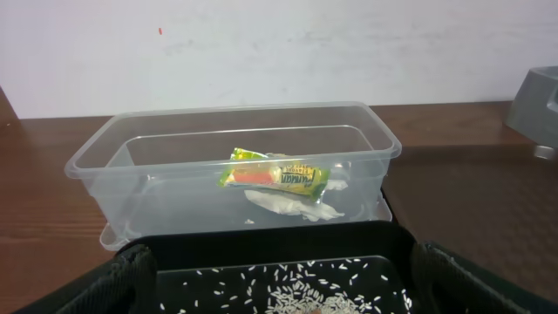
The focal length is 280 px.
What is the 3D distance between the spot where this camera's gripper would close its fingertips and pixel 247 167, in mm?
169

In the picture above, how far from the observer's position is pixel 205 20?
1.717 ft

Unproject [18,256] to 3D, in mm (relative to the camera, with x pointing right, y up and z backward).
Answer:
(-283, -107, -303)

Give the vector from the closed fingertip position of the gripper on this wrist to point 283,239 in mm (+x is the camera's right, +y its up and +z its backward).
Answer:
(4, -46, -181)

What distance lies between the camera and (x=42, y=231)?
0.333m

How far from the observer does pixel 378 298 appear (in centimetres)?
24.9

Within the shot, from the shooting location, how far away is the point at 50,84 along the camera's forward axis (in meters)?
0.584

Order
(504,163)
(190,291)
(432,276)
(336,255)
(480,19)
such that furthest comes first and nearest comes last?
(480,19), (504,163), (336,255), (190,291), (432,276)

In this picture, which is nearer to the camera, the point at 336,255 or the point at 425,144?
the point at 336,255

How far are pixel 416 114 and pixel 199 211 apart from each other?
475mm

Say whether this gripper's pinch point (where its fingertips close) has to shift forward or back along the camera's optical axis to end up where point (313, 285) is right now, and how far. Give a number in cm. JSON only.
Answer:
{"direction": "forward", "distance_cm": 16.6}

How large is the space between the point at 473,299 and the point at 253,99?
22.49 inches

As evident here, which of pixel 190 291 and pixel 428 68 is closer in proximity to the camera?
pixel 190 291

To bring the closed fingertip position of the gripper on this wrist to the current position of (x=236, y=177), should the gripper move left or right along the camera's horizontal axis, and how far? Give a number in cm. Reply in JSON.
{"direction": "left", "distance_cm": 4.1}

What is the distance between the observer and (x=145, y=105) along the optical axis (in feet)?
1.998

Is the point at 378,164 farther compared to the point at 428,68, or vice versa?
the point at 428,68

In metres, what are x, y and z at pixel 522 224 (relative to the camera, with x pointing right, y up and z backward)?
(0.274, -0.076, -0.317)

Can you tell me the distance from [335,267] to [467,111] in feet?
1.617

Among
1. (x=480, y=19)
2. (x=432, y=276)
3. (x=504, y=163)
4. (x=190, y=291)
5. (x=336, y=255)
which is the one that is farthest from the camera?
(x=480, y=19)

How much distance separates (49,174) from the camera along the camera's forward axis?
1.425ft

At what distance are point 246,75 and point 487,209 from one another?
1.509 ft

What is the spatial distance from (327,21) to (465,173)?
0.350 metres

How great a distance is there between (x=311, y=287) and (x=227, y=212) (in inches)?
4.39

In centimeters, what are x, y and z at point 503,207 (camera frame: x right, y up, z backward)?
(27.2, -6.1, -34.2)

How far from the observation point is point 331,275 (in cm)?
27.0

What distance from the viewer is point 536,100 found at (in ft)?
1.518

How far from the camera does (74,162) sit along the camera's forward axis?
10.28 inches
